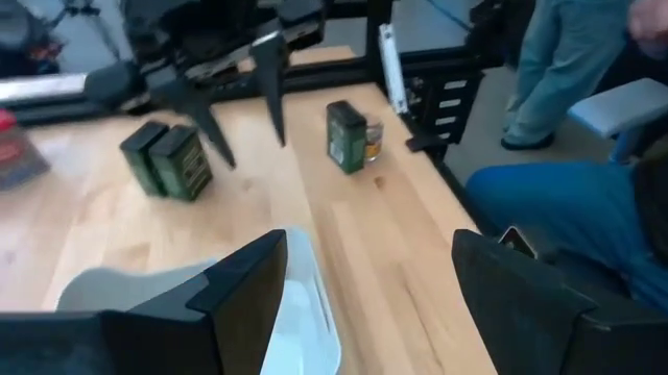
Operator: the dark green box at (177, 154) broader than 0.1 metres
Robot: No.
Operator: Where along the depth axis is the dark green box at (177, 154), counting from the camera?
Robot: 0.378 metres.
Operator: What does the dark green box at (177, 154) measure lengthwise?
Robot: 0.083 metres.
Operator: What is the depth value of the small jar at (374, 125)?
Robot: 0.448 metres.
